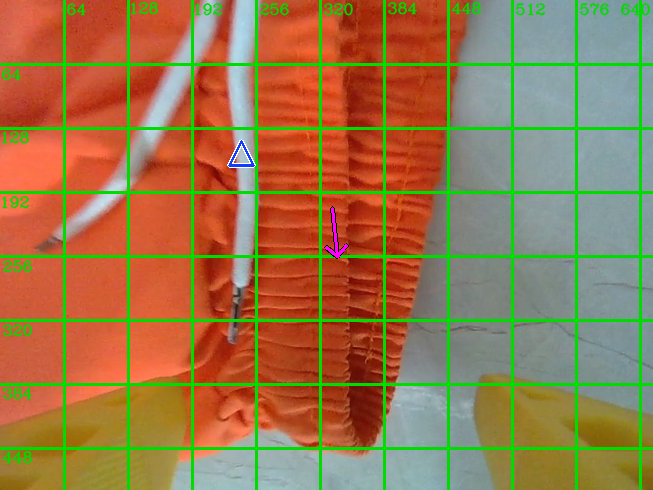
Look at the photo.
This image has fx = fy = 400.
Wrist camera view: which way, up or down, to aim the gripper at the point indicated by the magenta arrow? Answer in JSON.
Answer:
{"result": "up"}
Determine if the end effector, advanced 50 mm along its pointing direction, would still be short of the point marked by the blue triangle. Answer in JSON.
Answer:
{"result": false}
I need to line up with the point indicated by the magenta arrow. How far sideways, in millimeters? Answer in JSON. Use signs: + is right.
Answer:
{"right_mm": 2}
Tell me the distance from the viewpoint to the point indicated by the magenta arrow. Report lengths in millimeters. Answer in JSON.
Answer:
{"result_mm": 102}
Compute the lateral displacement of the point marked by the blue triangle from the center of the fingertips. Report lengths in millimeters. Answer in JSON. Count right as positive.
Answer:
{"right_mm": -21}
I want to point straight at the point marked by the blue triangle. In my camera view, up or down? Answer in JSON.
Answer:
{"result": "up"}
